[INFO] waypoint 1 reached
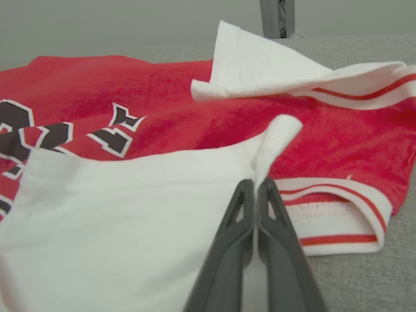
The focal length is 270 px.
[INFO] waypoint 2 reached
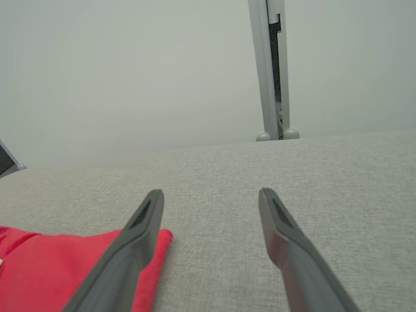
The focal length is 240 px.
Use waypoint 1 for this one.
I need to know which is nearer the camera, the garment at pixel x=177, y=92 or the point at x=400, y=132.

The point at x=400, y=132.

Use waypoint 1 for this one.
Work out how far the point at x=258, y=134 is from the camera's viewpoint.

Looks like 15.2 cm.

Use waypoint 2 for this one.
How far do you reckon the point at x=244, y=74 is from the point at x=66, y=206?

My estimate is 47.3 cm.

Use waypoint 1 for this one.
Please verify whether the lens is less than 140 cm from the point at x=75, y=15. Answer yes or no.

Yes

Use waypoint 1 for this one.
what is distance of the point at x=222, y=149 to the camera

About 14.6 cm from the camera.

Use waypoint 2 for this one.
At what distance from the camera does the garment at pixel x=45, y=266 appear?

The camera is 18.4 cm from the garment at pixel x=45, y=266.

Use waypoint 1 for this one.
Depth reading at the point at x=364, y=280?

Estimated at 9.6 cm.

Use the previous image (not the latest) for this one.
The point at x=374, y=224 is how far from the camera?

The depth is 9.9 cm.

